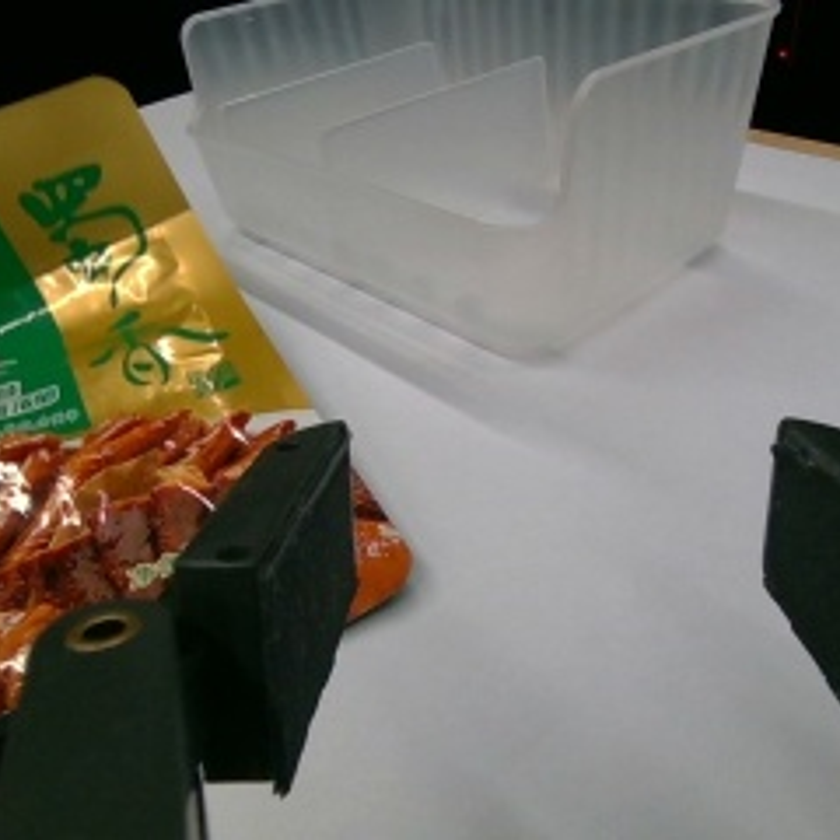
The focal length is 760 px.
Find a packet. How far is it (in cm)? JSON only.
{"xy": [26, 383], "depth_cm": 24.5}
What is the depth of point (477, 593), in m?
0.188
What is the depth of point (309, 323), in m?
0.296
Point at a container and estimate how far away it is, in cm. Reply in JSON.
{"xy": [474, 148], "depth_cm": 33.7}
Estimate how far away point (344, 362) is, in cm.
27.4
